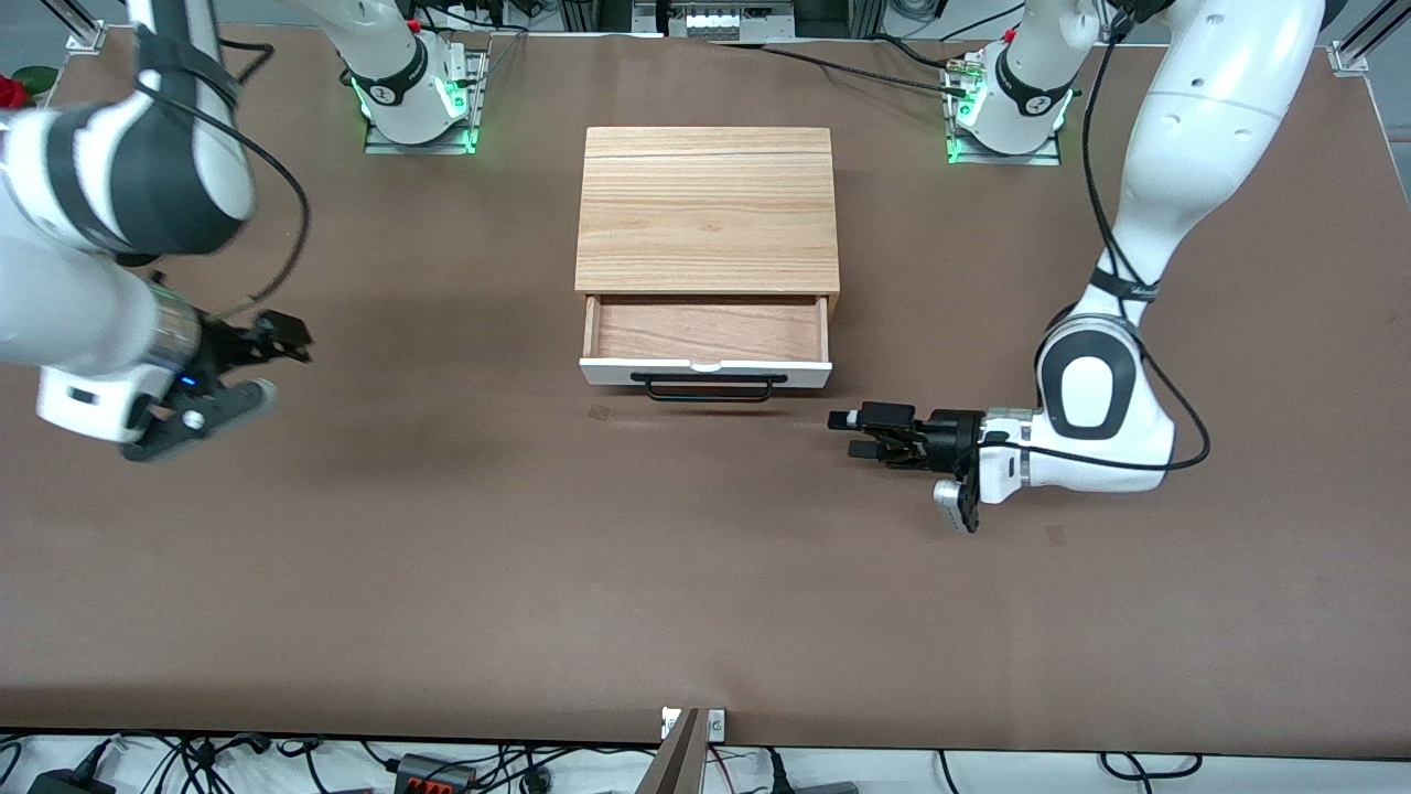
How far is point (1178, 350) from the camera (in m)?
1.142
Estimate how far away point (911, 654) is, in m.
0.995
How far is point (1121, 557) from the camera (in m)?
1.038
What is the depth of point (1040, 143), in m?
1.251
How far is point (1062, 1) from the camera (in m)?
0.974
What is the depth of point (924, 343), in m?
1.147
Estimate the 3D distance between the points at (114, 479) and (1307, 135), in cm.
205.3
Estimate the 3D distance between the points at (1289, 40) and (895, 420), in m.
0.460
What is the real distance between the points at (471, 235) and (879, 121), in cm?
74.2
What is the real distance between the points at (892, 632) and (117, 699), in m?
1.062
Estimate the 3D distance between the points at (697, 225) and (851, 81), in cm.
56.2
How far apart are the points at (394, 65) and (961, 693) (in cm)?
125.6
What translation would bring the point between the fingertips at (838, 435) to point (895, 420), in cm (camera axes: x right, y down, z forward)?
4.5, -2.1, -9.8
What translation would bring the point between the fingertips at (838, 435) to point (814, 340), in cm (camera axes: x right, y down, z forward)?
-1.4, -12.6, 10.7
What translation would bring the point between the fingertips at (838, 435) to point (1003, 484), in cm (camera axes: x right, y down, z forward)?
14.0, 4.3, -15.6
